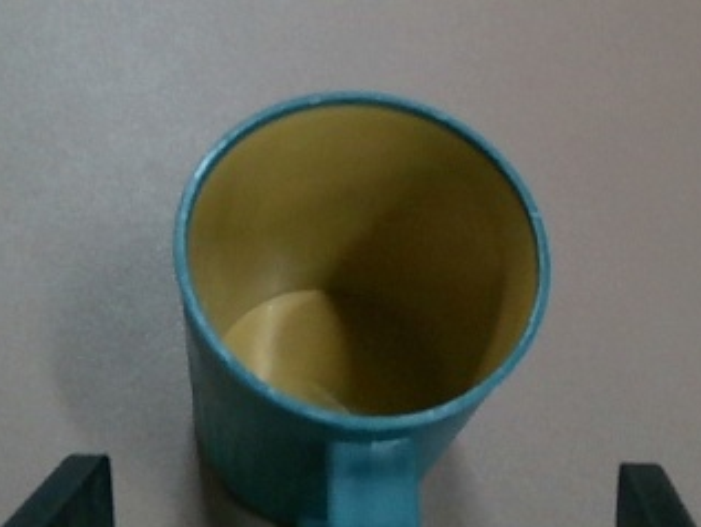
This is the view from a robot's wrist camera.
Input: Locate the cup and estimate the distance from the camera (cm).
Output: (363, 308), 28 cm
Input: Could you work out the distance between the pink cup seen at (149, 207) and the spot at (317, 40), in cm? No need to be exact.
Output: pink cup not visible
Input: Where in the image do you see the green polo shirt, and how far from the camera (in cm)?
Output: green polo shirt not found
